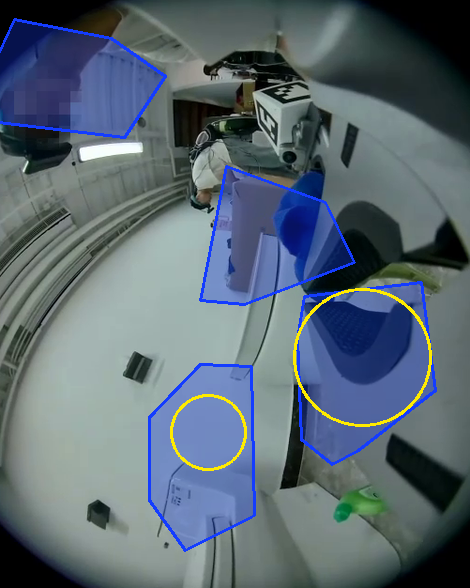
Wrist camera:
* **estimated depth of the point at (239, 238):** 83.8 cm
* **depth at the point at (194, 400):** 67.1 cm
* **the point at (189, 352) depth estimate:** 85.3 cm
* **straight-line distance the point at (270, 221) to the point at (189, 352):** 93.7 cm
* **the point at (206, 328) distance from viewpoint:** 97.5 cm
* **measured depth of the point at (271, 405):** 66.6 cm
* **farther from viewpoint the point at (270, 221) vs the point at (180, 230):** The point at (180, 230)
